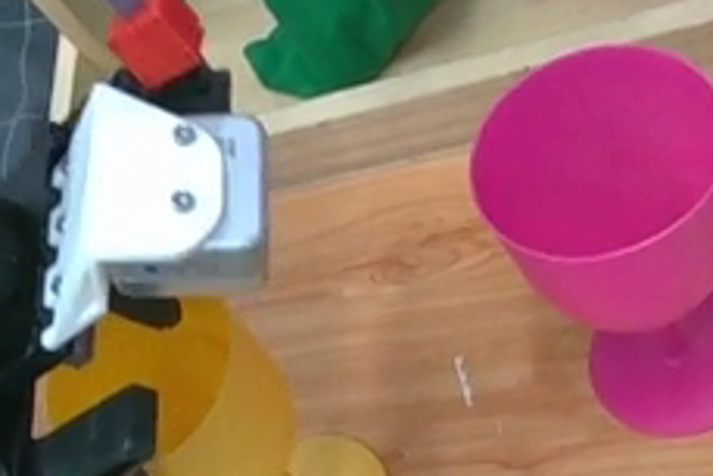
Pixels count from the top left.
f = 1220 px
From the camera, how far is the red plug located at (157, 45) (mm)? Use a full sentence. The camera sees the red plug located at (157, 45) at a depth of 299 mm.
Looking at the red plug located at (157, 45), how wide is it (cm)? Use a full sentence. The estimated width of the red plug located at (157, 45) is 2.1 cm.
